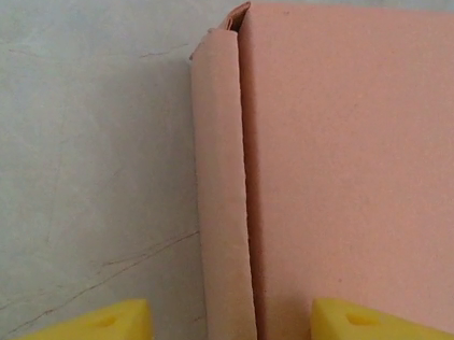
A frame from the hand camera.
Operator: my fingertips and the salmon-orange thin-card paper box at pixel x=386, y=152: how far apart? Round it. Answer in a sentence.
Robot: The distance from the fingertips to the salmon-orange thin-card paper box at pixel x=386, y=152 is 0.06 meters.
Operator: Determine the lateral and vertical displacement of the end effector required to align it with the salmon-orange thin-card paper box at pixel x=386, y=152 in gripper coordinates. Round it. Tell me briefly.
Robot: Move 0.04 meters to the right and 0.03 meters up.
